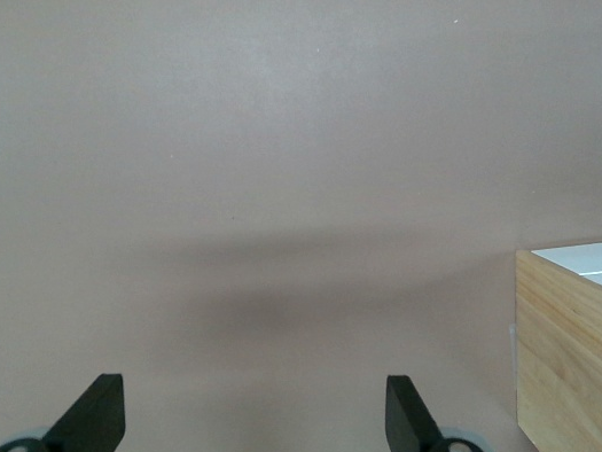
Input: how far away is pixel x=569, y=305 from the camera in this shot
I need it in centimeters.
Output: I'd say 49.6 centimetres.
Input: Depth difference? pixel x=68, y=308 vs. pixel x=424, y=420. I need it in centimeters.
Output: That's about 45.8 centimetres.
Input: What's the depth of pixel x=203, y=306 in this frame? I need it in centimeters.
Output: About 58.6 centimetres from the camera.
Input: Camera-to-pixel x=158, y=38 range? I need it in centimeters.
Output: It's about 51.5 centimetres away.
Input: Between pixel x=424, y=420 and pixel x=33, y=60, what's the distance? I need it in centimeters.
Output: Approximately 58.6 centimetres.
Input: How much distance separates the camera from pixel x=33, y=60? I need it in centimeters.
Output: I'd say 51.4 centimetres.
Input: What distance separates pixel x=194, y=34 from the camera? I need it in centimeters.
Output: I'd say 51.5 centimetres.
